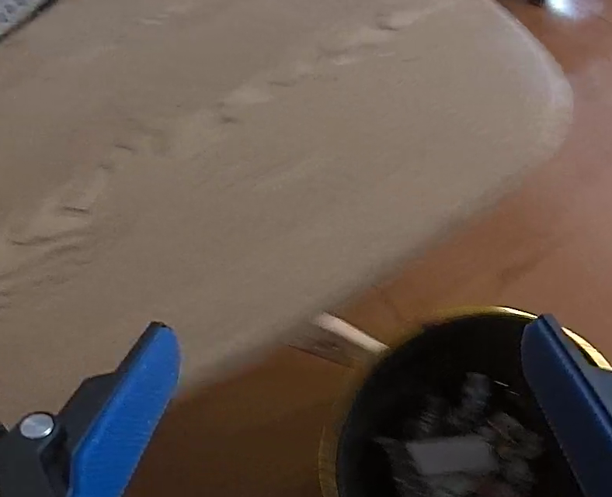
### distance camera point (224, 146)
(in cm)
28.4

### Depth of point (111, 410) from the viewer, in cm?
8.4

### Depth reading at point (455, 443), in cm?
50.5

